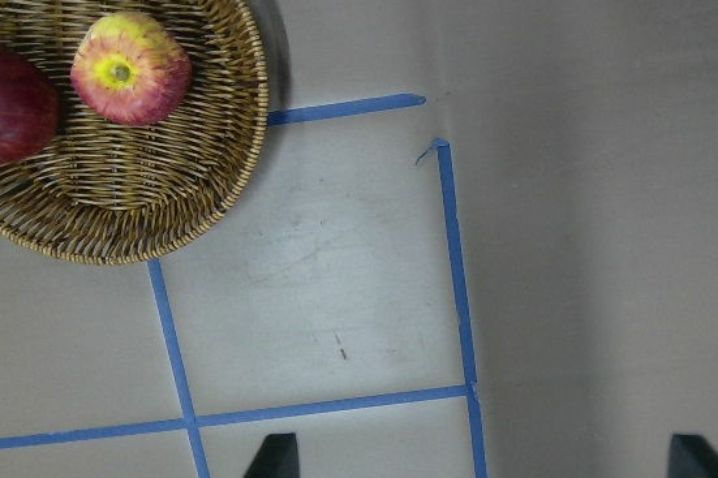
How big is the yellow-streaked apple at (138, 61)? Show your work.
Physical span ≈ 7.0 cm
Edge pixels: (99, 113), (164, 27)
Apparent span = sqrt((164 - 99)^2 + (113 - 27)^2) = 108 px
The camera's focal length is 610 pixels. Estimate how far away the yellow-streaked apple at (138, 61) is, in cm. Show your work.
Depth = focal length * physical span / apparent span = 610 * 7.0 / 108 = 39.5 cm
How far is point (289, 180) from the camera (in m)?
0.457
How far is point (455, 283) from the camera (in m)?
0.475
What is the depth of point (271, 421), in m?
0.504
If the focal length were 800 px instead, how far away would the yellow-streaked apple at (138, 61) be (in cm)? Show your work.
Depth = focal length * physical span / apparent span = 800 * 7.0 / 108 = 51.9 cm
